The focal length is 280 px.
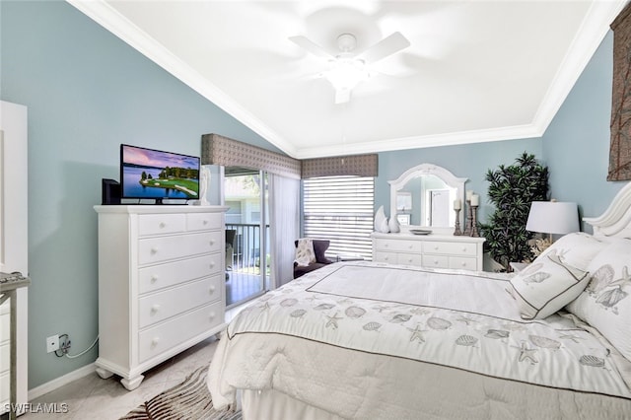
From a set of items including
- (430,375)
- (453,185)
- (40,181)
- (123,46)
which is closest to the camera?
(430,375)

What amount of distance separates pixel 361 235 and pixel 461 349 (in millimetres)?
3737

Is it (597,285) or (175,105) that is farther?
(175,105)

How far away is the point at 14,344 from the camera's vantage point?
131 centimetres

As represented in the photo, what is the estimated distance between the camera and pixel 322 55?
2.16m

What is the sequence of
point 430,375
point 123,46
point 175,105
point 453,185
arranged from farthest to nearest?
point 453,185 > point 175,105 > point 123,46 > point 430,375

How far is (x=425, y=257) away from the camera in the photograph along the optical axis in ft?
12.8

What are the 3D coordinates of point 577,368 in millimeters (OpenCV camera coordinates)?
(924, 559, 998)

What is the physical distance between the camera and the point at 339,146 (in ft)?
15.7

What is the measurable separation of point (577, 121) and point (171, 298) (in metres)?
3.75

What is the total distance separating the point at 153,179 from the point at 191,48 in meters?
1.35

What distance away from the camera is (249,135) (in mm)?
4062

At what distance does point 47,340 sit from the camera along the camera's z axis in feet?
7.00

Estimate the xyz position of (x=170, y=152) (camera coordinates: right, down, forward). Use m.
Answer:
(-1.48, -0.59, 2.87)

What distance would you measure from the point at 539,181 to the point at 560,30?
177cm

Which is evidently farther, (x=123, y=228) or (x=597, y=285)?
(x=123, y=228)

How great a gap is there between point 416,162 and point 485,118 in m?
1.06

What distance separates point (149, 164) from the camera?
8.06 ft

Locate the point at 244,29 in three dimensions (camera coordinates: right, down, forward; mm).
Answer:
(-618, -1564, 2443)

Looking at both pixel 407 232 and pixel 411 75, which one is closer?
pixel 411 75

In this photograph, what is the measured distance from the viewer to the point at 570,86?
256 centimetres

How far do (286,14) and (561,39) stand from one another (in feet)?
7.25

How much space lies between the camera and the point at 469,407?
3.46 ft
